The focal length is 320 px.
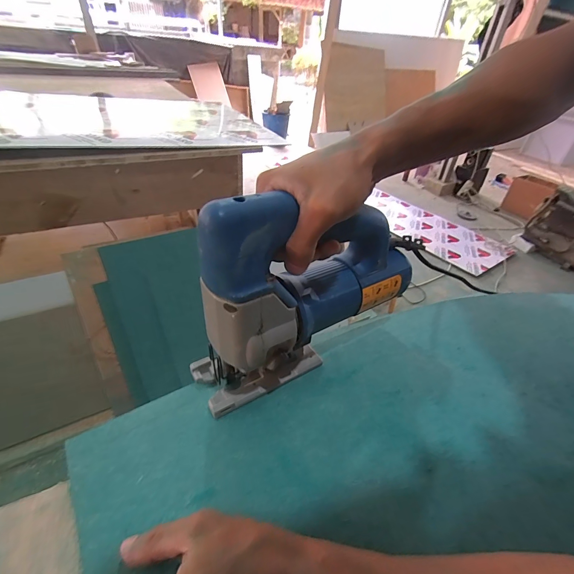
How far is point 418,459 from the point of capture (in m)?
0.295

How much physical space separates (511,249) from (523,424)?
2406 millimetres

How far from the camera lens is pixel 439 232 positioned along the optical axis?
2.400m

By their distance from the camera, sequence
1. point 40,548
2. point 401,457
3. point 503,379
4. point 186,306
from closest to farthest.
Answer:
point 40,548, point 401,457, point 503,379, point 186,306

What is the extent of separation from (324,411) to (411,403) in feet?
0.314

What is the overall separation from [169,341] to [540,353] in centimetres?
99.4

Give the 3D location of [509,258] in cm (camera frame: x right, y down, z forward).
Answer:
(152.7, -19.4, 218.1)

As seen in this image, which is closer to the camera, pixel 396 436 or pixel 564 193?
pixel 396 436

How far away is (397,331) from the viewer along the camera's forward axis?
42.9 cm

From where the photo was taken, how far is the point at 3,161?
785 mm

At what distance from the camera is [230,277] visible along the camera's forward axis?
23.6 cm

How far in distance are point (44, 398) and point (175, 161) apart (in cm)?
83.5

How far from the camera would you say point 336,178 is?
0.792ft

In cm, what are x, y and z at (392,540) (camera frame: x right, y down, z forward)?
(8.1, 19.3, 24.3)

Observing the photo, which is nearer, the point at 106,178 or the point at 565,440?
the point at 565,440

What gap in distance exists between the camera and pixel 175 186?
101.9cm

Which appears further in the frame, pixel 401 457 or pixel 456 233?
pixel 456 233

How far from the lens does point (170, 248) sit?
3.450ft

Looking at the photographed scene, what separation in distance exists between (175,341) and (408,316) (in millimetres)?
858

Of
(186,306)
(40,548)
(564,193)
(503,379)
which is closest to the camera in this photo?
(40,548)

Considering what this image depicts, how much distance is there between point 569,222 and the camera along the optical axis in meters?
2.081

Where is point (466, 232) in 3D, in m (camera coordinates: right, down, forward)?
(1.383, -0.423, 2.455)

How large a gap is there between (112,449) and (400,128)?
0.368 meters
